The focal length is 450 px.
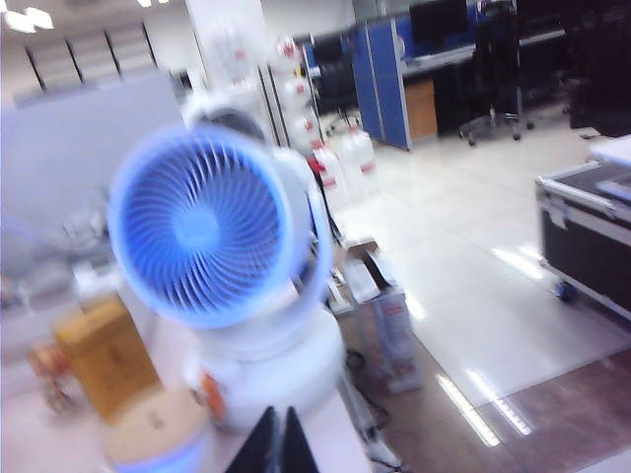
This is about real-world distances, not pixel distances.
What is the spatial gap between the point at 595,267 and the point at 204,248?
1.552 m

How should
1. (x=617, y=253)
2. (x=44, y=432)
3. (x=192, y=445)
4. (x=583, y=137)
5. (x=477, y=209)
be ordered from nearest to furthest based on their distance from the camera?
(x=192, y=445) < (x=44, y=432) < (x=617, y=253) < (x=477, y=209) < (x=583, y=137)

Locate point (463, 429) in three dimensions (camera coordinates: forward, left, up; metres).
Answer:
(1.370, -0.434, -0.590)

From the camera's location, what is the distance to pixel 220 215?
18.80 inches

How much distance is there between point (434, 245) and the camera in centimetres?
253.0

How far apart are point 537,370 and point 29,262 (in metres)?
1.502

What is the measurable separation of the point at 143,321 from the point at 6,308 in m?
0.202

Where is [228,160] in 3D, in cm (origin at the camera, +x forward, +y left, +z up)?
(45.4, 9.4, 7.6)

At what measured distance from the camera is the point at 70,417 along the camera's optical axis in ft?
2.057

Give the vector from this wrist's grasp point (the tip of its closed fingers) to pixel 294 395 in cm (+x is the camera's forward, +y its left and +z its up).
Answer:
(41.4, 2.2, -14.5)

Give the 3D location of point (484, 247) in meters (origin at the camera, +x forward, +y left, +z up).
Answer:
(2.377, -0.864, -0.068)

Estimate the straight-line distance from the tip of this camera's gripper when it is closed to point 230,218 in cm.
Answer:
39.3

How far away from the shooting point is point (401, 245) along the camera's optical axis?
2.628m

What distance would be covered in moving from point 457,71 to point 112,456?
463.9 cm

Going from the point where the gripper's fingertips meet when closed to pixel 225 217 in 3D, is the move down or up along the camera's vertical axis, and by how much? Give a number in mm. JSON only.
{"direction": "up", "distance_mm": 56}

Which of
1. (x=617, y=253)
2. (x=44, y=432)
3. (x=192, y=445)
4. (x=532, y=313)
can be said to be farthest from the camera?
(x=532, y=313)

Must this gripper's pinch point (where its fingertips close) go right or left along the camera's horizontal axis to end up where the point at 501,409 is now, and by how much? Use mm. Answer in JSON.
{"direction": "right", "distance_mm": 572}

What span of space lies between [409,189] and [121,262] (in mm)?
3175

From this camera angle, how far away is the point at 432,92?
4.456 metres

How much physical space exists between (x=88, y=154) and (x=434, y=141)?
4.163m

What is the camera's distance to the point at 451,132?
4.626 metres

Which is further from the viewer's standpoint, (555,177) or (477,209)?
(477,209)

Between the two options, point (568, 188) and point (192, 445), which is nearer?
point (192, 445)

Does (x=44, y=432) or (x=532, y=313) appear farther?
(x=532, y=313)

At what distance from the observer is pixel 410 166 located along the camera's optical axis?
407.8 cm

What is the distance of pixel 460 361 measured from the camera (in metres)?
1.641

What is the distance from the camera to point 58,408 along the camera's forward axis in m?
0.613
